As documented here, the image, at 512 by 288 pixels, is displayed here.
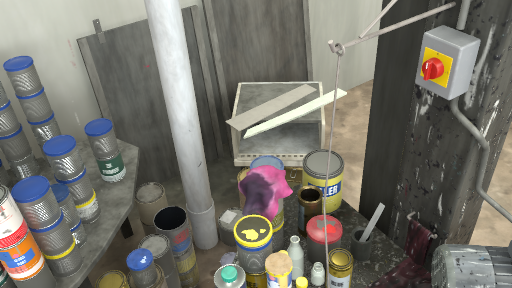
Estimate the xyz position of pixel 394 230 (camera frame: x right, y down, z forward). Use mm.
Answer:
(446, 279, 1488)

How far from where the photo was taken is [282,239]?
58.72 inches

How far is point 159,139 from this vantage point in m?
2.59

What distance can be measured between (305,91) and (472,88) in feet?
4.72

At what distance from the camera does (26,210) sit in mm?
1327

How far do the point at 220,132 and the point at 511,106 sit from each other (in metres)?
1.99

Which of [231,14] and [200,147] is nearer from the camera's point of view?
[200,147]

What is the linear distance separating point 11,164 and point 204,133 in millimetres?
1126

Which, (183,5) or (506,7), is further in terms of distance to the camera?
(183,5)

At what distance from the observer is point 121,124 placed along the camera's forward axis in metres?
2.42

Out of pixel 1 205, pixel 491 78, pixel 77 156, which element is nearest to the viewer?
pixel 491 78

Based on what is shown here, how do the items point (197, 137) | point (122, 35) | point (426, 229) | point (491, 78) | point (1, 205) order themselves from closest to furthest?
point (491, 78) < point (1, 205) < point (426, 229) < point (197, 137) < point (122, 35)

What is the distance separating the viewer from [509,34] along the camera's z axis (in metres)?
0.93

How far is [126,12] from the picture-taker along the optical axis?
219.6 cm

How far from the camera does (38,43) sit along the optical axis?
2.04 m

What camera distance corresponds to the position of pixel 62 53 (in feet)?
6.97

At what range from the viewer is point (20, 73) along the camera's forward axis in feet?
5.57

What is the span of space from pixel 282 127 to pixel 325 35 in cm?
80.9

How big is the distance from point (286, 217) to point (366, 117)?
169.4cm

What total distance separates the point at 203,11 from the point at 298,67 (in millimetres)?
740

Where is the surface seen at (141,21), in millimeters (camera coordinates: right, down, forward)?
(-557, -595, 2246)

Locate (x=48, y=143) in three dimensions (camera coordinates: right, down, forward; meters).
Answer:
(-0.693, -0.002, 1.544)

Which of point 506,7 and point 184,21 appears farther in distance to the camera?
point 184,21
